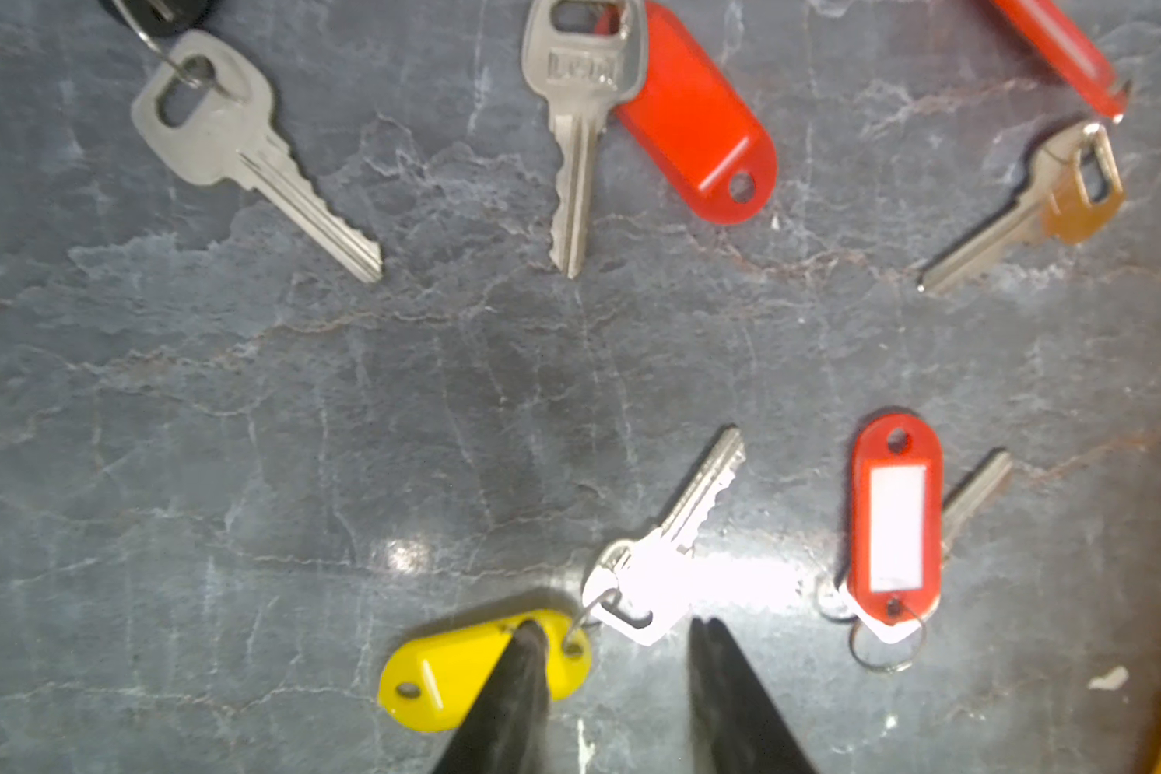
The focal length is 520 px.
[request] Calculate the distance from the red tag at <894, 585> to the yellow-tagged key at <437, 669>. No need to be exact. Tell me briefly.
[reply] Approximately 11 centimeters.
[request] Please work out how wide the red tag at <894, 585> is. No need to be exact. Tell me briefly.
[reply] About 2 centimeters.
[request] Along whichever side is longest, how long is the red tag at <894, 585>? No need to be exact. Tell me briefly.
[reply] Approximately 5 centimeters.
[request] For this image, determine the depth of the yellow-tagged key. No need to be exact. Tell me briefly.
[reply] Estimated at 12 centimeters.
